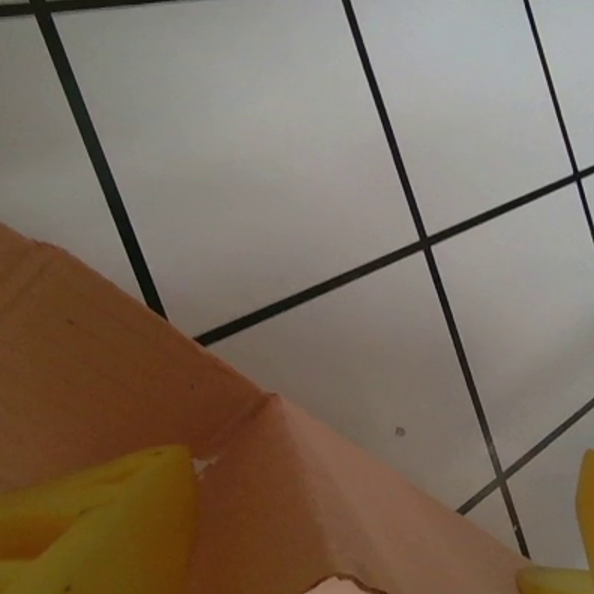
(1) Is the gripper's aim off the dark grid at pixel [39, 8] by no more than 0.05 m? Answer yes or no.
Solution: no
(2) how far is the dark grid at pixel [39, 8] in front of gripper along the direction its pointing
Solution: Looks like 4.0 in.
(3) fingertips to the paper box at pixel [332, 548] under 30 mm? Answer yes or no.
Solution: yes
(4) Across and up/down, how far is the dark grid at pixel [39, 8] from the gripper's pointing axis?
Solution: The gripper should go 3.6 in left and 2.5 in up.
